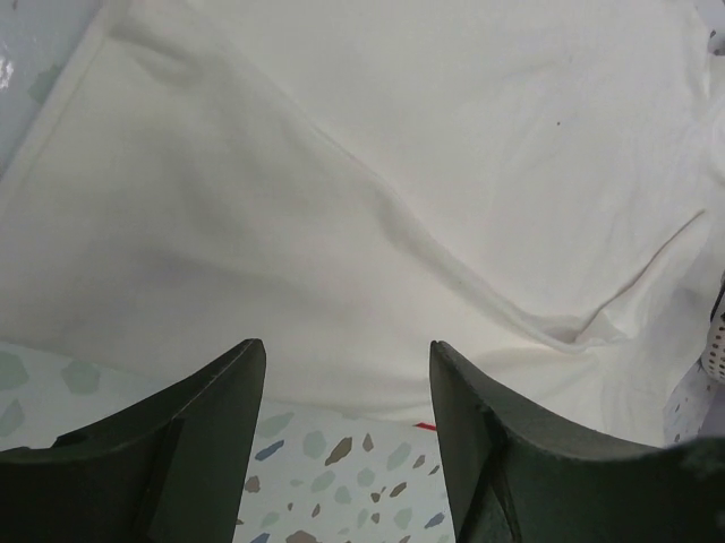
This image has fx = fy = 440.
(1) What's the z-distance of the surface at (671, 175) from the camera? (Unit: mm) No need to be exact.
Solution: 394
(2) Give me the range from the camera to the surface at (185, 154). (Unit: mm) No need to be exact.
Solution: 169
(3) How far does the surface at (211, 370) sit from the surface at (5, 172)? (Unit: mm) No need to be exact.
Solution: 101
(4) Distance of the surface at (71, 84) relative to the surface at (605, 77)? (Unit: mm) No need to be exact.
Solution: 315
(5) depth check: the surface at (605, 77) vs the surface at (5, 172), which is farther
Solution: surface at (605, 77)
